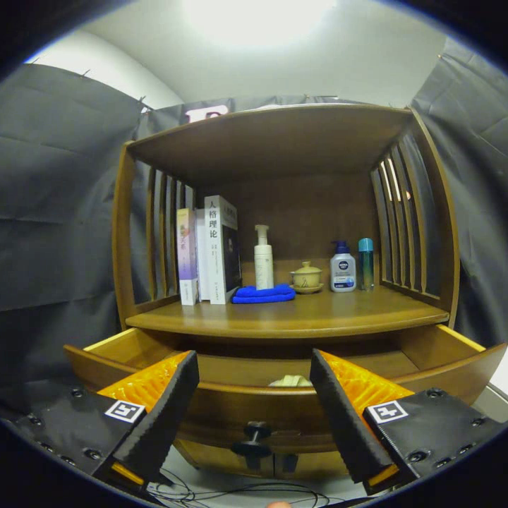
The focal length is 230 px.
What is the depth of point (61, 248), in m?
0.65
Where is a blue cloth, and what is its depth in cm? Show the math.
Position in the image: (281, 293)
Endpoints: (233, 295), (294, 291)
Size in pixels = √((294 - 233)² + (295 - 291)²) = 61 px
True size ≈ 13.2 cm
Distance = focal length × true size / size in pixels = 230 × 13.2 / 61 = 49.8 cm
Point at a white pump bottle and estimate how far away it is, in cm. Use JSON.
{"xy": [262, 249], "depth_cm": 55.2}
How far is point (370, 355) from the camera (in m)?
0.37
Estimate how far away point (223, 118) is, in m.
0.31
